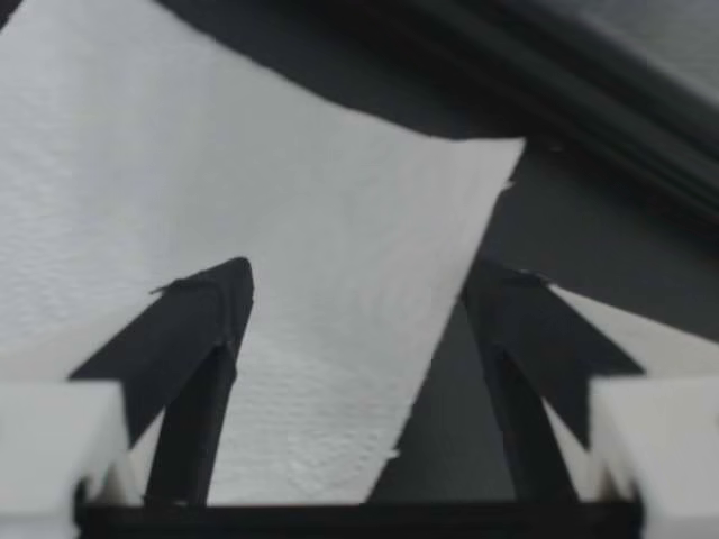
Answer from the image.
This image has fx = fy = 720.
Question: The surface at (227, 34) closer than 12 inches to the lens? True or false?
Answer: true

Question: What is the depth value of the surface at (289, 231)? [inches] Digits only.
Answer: 7.9

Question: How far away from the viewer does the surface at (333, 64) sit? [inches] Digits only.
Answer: 8.3

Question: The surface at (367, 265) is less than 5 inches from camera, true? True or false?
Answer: false

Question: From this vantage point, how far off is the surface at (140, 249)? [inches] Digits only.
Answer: 7.5

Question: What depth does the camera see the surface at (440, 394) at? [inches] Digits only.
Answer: 8.1

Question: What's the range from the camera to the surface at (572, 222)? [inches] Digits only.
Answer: 8.9

